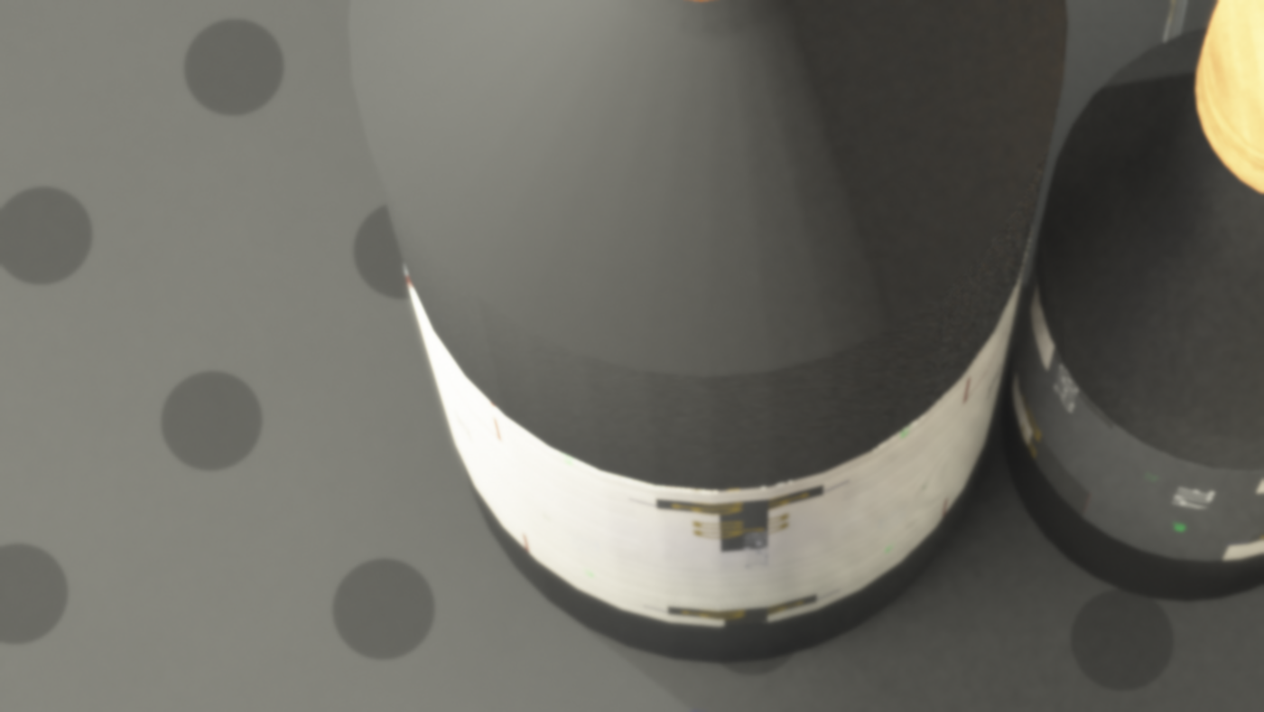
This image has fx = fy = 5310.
The distance from the camera to the point at (27, 102) minus the distance to the point at (745, 7) comes out to 11.9 in.
The camera is separated from the point at (1167, 434) by 29.2 in.
The depth at the point at (1166, 257) is 27.8 in.
Of the point at (988, 438) and the point at (786, 477), the more remote from the camera is the point at (988, 438).
